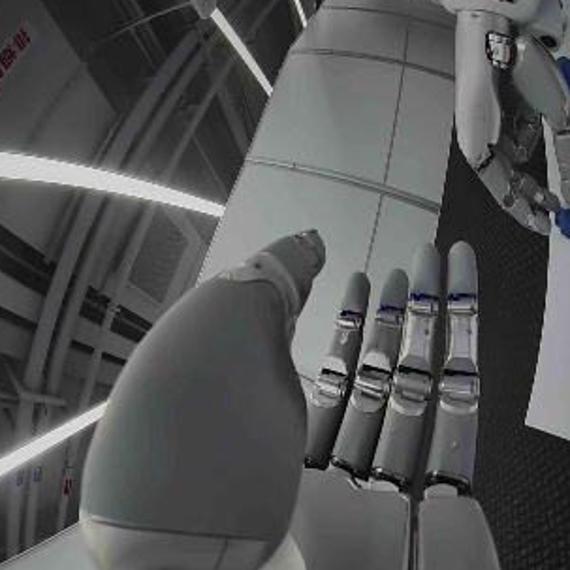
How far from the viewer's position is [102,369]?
224.3 centimetres

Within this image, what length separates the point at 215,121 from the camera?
2914 mm

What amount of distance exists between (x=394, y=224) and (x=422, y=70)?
3.287 feet

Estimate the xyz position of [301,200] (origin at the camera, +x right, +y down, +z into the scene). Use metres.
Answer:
(0.094, -0.377, 1.405)

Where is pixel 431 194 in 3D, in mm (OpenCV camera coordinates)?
(766, -394, 1208)

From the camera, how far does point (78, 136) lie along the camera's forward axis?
1.724 m

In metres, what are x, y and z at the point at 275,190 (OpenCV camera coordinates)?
(-0.053, -0.440, 1.469)

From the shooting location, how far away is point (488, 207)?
35.7 cm

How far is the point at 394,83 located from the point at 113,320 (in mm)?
2957

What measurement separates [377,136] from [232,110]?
7.898 feet

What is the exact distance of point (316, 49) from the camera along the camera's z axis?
67.20 inches

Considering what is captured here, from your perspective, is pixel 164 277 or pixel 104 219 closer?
pixel 104 219

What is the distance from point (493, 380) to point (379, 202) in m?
1.131

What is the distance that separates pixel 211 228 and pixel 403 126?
2525mm

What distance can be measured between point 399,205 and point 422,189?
6.15 inches

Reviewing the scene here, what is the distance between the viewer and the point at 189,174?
273.8 centimetres

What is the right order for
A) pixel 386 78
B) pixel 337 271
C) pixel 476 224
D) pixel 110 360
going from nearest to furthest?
pixel 476 224 < pixel 337 271 < pixel 386 78 < pixel 110 360

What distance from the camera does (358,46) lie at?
1.611 metres

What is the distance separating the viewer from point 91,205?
1.702 m

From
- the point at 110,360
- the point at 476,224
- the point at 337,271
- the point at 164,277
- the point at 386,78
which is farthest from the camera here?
the point at 164,277

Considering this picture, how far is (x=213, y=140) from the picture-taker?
3.004m

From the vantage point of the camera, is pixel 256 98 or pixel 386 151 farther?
pixel 256 98

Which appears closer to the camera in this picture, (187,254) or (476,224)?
(476,224)
